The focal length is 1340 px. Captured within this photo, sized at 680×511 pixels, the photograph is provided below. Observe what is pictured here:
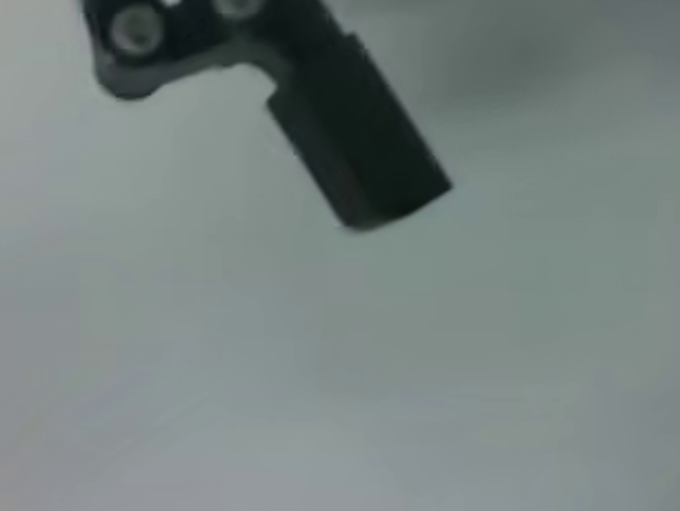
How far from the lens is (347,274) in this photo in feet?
0.728

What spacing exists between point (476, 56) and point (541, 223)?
0.033 metres

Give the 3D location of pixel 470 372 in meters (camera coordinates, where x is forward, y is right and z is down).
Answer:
(0.214, 0.021, 0.019)

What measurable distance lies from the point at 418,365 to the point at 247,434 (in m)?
0.029

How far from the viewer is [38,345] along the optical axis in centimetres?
22.4

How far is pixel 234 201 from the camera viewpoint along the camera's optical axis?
0.751ft

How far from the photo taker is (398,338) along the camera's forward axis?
0.217 m

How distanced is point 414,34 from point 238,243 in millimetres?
49

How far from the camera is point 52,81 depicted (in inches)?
9.46

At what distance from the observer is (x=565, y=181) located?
0.223 m

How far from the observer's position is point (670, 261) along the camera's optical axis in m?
0.216

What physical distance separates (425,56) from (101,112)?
2.28 inches

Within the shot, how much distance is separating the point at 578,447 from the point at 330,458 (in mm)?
39

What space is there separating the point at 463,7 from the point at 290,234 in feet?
0.169

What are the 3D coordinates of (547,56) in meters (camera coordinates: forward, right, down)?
(0.231, 0.036, -0.034)

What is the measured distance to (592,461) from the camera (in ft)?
0.680

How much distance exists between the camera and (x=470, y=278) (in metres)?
0.219

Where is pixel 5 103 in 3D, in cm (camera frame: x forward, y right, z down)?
(24.0, -5.9, -2.7)
